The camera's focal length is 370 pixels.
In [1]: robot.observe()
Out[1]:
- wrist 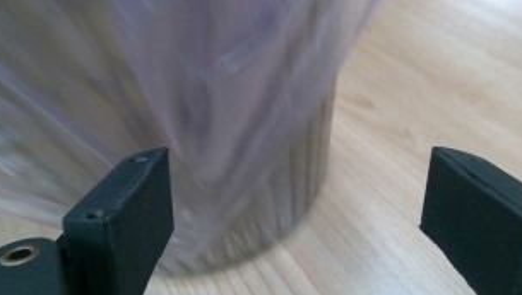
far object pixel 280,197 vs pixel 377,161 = Pixel 377,161
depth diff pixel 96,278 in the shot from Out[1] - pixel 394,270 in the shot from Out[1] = -12.8 cm
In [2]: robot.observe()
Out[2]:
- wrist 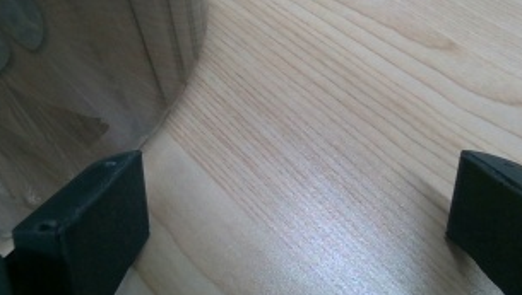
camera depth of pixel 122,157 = 8.9 cm
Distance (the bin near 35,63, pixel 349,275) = 8.5 cm
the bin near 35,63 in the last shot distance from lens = 7.2 cm
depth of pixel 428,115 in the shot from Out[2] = 11.7 cm
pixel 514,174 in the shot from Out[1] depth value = 21.8 cm
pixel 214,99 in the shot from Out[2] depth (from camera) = 12.1 cm
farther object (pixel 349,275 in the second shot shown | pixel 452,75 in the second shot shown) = Pixel 452,75 in the second shot shown
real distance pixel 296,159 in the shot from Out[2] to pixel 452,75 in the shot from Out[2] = 6.2 cm
